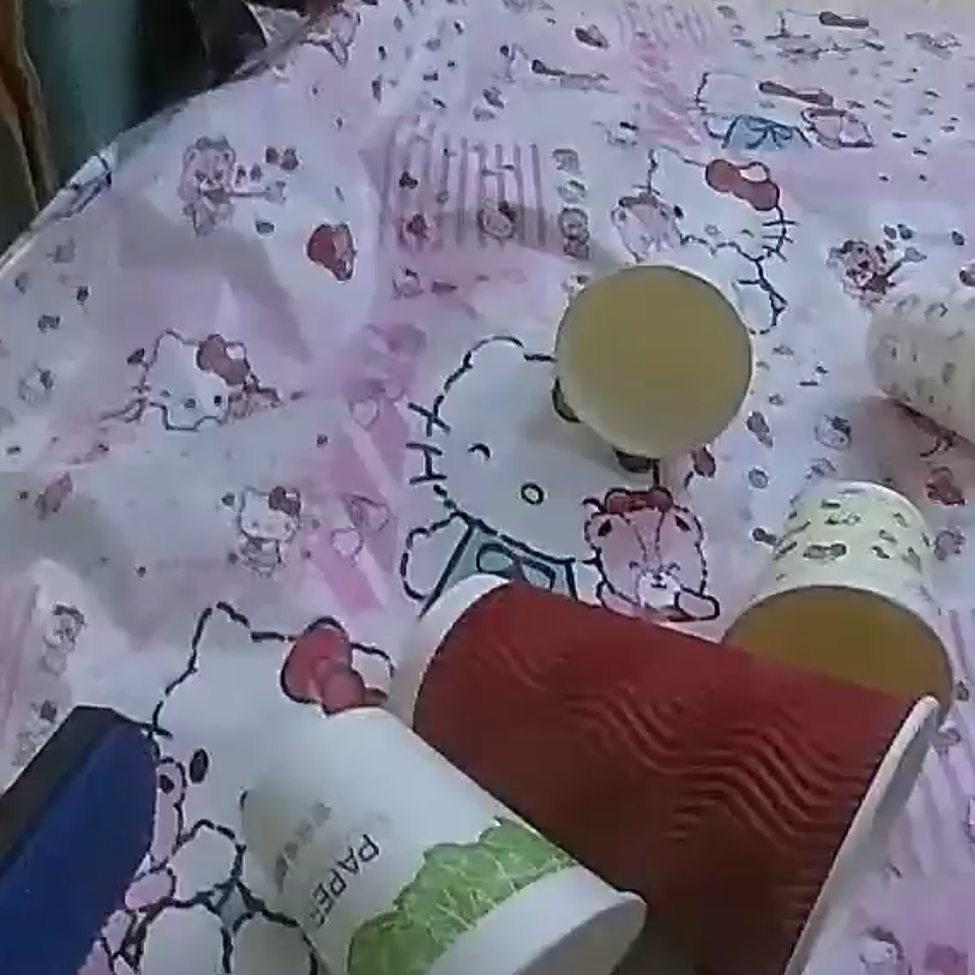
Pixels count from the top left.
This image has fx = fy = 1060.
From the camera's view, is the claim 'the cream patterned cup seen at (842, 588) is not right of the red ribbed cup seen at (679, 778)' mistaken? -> Yes
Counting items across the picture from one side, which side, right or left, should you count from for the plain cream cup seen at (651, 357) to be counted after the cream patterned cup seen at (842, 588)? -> Right
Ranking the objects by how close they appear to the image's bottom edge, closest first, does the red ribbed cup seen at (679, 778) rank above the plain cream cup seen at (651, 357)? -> Yes
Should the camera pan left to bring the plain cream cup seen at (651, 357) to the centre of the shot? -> No
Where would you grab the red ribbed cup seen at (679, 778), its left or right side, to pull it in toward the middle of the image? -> Left
